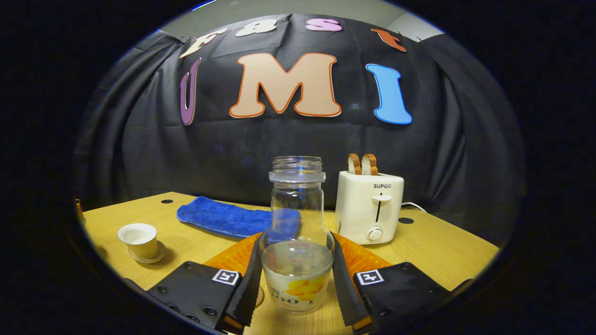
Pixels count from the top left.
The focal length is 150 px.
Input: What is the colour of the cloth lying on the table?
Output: The cloth is blue.
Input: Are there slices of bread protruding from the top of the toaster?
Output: Yes, there are.
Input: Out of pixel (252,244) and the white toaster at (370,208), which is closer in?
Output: pixel (252,244)
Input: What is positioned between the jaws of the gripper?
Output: A clear, transparent bottle or jar is between the jaws of the gripper.
